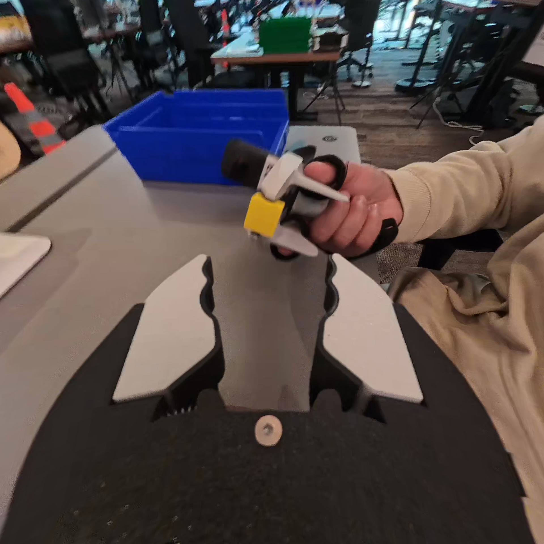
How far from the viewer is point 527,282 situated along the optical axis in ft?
0.87

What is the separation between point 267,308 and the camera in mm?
271

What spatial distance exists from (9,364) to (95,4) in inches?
144.60

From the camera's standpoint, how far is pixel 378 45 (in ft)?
14.86

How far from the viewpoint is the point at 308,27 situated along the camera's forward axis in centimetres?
121.5

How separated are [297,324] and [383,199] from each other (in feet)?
0.55

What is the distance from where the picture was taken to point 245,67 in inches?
55.62

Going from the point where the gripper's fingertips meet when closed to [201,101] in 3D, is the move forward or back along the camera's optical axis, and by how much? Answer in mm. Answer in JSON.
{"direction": "forward", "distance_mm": 366}

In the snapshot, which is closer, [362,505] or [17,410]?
[362,505]

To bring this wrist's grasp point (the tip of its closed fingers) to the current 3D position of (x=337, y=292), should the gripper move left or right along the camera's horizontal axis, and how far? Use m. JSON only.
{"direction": "right", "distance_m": 0.029}

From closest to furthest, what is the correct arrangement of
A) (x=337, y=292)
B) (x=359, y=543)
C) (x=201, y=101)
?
1. (x=359, y=543)
2. (x=337, y=292)
3. (x=201, y=101)

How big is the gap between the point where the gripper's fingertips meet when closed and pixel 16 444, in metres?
0.28

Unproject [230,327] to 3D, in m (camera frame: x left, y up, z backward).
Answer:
(0.047, -0.063, -0.258)

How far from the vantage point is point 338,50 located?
127.0cm

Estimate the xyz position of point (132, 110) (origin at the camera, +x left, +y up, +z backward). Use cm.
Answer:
(26.9, 31.2, -43.9)

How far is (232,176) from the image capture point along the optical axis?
0.27 metres

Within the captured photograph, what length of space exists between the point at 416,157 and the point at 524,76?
1.70 m

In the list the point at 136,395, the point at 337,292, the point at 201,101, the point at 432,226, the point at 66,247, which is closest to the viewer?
the point at 136,395

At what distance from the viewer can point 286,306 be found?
27.1 centimetres

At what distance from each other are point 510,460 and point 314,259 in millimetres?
289

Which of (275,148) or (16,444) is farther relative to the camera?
(275,148)

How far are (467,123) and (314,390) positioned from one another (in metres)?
3.18

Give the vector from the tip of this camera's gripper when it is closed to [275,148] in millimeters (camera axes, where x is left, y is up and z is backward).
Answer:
(-8, 218, -278)

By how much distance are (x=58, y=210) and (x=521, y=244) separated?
72.5 centimetres

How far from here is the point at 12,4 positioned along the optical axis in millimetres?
3353

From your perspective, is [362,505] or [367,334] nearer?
[362,505]

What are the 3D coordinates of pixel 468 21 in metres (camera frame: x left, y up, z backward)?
(-1.646, 2.095, -1.912)
